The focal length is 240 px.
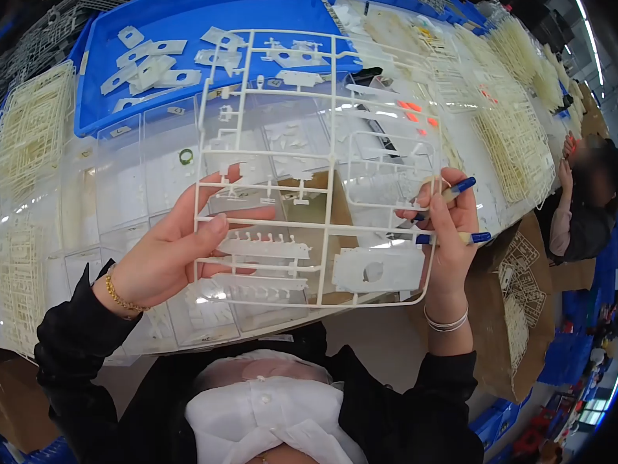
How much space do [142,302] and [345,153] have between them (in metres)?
0.378

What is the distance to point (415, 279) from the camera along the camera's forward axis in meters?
0.228

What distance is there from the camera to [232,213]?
8.51 inches

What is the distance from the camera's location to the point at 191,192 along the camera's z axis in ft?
0.628

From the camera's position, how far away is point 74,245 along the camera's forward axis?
26.9 cm

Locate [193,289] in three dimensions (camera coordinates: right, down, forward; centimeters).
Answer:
(-17.0, 8.8, 32.4)

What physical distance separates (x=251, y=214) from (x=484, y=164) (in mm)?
618

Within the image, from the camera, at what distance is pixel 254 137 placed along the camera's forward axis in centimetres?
38.5

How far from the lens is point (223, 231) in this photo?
0.575ft

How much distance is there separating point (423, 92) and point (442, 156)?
0.178m

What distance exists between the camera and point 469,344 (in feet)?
0.978

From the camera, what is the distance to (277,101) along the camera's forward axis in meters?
0.397

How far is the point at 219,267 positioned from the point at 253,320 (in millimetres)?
157

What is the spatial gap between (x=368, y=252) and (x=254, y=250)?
10.1 cm

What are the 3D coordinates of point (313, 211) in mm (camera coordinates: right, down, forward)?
(7, -32, 374)

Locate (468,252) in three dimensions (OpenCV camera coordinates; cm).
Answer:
(16.7, 2.3, 21.2)

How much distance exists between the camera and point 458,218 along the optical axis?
8.72 inches
